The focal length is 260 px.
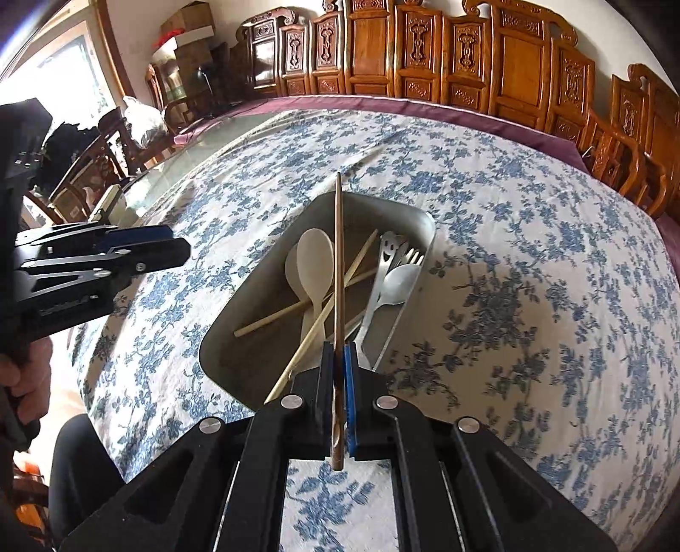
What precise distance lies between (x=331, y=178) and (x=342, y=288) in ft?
0.88

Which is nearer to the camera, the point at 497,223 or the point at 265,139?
the point at 497,223

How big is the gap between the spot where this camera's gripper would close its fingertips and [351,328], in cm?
8.3

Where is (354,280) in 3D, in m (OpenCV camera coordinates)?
(0.014, -0.005, 0.237)

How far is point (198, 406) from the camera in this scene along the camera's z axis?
0.638 ft

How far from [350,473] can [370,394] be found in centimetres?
11.8

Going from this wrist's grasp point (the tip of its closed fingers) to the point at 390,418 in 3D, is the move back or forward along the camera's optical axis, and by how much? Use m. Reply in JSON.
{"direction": "back", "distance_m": 0.056}

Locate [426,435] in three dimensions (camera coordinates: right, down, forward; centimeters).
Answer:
(2.5, 4.3, 6.4)

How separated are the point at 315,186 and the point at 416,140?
224 millimetres

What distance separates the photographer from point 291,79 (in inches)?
44.88

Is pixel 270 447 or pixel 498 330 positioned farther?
pixel 498 330

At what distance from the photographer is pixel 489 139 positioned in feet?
1.37

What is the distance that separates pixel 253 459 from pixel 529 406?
0.698 feet

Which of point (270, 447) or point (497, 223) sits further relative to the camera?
point (497, 223)

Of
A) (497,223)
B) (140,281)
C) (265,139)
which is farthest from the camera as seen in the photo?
(265,139)

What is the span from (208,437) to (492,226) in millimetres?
330

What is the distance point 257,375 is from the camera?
7.99 inches

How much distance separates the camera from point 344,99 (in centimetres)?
99.0

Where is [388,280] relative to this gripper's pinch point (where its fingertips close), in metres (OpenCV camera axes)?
(0.041, -0.041, 0.092)

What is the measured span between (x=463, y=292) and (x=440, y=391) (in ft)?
0.32

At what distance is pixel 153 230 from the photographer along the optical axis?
0.15 metres

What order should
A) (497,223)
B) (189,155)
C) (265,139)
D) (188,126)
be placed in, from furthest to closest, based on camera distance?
1. (188,126)
2. (189,155)
3. (265,139)
4. (497,223)

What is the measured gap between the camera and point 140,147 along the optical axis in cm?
114.5

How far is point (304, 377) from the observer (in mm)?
97

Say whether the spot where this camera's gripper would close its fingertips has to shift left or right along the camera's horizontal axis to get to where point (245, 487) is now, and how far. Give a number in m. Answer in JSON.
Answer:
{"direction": "left", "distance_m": 0.023}

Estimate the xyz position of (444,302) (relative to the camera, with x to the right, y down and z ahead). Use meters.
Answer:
(0.097, 0.015, 0.225)

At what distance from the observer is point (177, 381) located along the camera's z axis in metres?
0.21
